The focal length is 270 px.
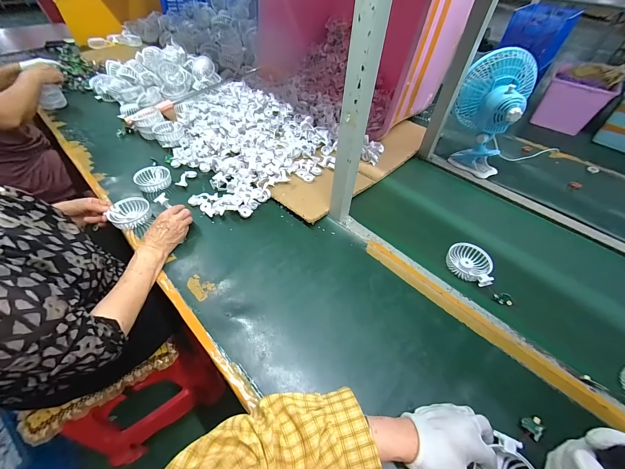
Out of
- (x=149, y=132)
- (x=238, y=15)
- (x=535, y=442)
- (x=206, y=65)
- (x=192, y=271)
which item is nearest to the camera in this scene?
(x=535, y=442)

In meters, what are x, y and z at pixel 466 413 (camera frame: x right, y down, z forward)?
(0.219, 0.255, 0.380)

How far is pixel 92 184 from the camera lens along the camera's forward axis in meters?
0.74

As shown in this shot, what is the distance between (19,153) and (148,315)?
2.894ft

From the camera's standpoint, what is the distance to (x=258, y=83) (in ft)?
3.40

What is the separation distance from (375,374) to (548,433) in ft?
0.82

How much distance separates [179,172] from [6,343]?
1.813 feet

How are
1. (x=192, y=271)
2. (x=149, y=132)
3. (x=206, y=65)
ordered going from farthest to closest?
(x=206, y=65), (x=149, y=132), (x=192, y=271)

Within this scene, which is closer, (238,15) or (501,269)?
(501,269)

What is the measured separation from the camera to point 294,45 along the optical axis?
3.605ft

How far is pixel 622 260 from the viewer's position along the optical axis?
0.67 metres

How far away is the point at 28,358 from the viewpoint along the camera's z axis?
1.175ft

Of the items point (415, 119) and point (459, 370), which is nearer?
point (459, 370)

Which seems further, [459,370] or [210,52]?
[210,52]

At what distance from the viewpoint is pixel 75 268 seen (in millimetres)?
451

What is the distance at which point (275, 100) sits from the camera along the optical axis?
894 millimetres

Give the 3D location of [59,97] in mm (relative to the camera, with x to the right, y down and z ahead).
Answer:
(-950, -516, 1003)

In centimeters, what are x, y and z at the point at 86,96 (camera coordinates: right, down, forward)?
(-91.1, -55.7, 107.6)

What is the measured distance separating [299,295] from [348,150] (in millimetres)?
304

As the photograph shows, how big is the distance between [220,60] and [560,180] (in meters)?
1.29

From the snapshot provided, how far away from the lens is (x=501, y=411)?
0.42m

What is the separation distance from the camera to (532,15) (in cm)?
158.5

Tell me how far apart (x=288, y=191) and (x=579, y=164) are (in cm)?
85.6
